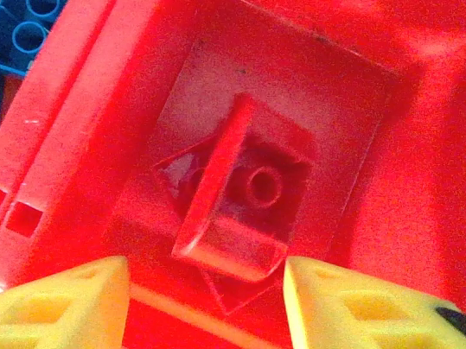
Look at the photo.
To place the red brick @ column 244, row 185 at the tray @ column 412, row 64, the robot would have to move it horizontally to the right in the image.
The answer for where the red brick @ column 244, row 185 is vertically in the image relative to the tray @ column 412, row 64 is down.
